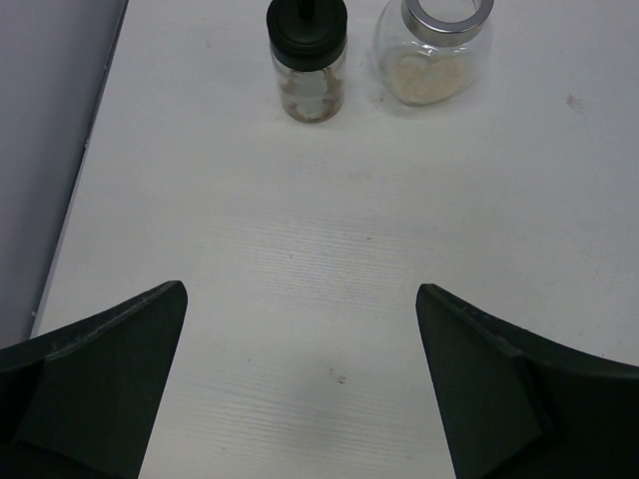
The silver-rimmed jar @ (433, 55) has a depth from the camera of 31.3 cm.
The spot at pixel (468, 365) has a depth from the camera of 10.0 cm.
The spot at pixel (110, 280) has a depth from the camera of 36.7 cm.
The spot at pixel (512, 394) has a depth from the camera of 7.8 cm.
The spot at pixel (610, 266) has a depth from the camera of 35.4 cm.
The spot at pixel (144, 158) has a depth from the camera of 38.9 cm.
